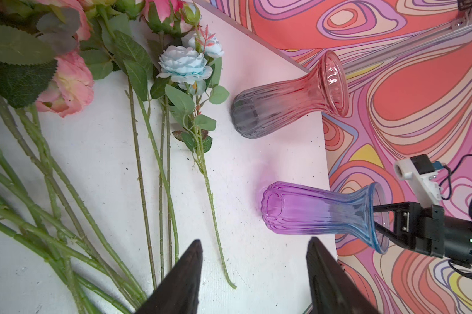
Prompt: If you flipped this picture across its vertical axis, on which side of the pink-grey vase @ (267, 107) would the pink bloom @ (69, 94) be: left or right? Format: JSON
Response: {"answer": "right"}

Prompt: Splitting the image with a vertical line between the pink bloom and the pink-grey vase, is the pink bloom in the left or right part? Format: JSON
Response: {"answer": "left"}

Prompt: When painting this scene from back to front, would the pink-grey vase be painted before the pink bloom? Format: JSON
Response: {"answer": "yes"}

